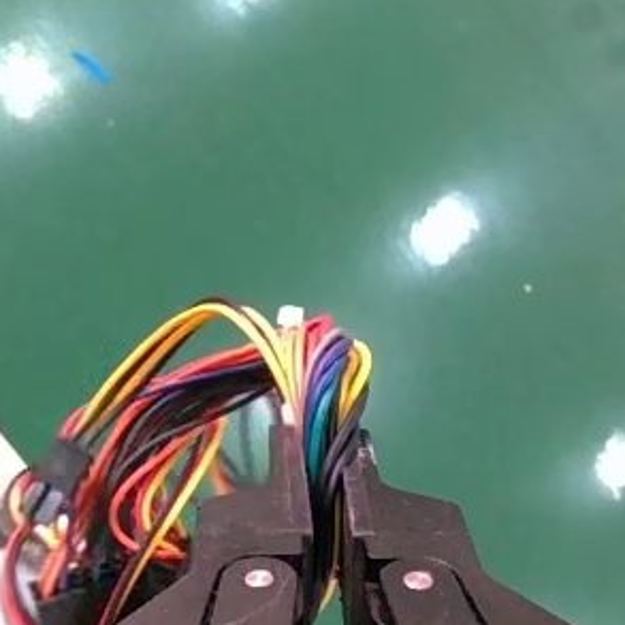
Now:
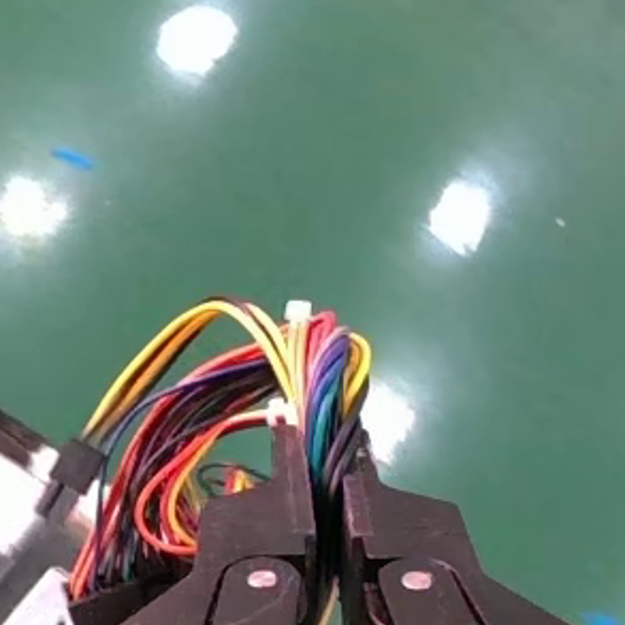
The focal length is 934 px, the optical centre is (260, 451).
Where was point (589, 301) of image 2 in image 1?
[527, 366]
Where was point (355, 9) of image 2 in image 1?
[409, 7]
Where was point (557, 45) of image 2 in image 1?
[582, 111]
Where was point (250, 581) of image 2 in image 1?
on the gripper
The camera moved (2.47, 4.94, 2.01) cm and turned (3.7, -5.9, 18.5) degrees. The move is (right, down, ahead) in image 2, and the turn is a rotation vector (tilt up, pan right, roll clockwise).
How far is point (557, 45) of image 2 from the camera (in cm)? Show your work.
Match in image 1: (582, 111)
Lens distortion: small
With the camera's turn undone = (582, 111) rotated by (-3.7, 5.9, -18.5) degrees = (564, 66)
Disparity in y = 66 − 45 = 21 px
Pixels from centre = 66 − 451 = -385 px
Depth = (focal length × move down − pixels from centre × move ahead) ÷ disparity = (934 × 4.94 − (-385) × 2.01) ÷ 21 = (4613.96 − (-773.85)) ÷ 21 = 5387.81 ÷ 21 = 256.6 cm
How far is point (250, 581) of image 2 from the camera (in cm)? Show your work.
Match in image 1: it moves with the camera, so can't triangulate
Depth ≈ 11.6 cm
